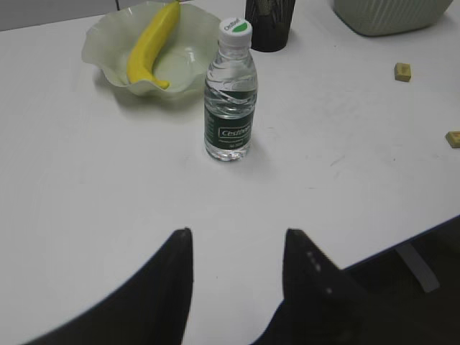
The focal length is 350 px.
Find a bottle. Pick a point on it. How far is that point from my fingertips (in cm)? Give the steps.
Where the fingertips would meet: pixel (237, 251), depth: about 12.0 cm
Bottle: pixel (231, 89), depth: about 35.5 cm
Ahead = object depth - fingertip depth = 35.5 - 12.0 = 23.5 cm
Right of the fingertips: about -0.2 cm
Down from the fingertips: about -10.1 cm
Straight-line distance = sqrt(ahead^2 + right^2 + down^2) = sqrt(23.5^2 + (-0.2)^2 + (-10.1)^2) = 25.6 cm
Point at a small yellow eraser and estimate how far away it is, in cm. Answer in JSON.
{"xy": [403, 75], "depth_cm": 56.1}
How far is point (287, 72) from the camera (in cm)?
56.8
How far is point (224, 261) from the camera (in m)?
0.366
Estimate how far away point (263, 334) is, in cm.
32.5
